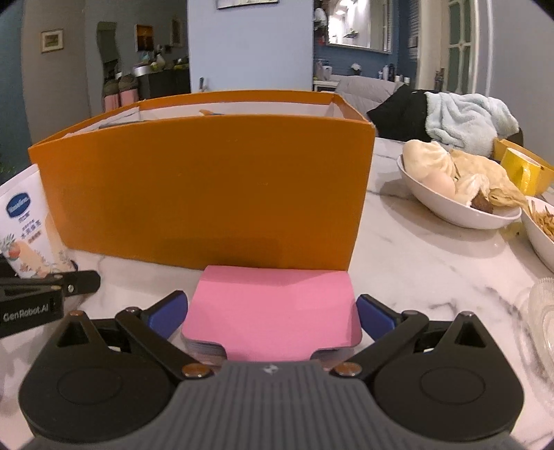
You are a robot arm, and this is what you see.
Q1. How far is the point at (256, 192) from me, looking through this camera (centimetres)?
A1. Around 15.4 cm.

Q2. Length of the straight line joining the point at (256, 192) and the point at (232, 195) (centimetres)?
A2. Around 1.5 cm.

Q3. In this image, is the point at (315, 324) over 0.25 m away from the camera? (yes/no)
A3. No.

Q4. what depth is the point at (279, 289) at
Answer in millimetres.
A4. Around 146 mm.

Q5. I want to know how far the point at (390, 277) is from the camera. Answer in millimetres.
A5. Around 192 mm.

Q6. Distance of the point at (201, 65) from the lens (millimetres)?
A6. Around 1295 mm.

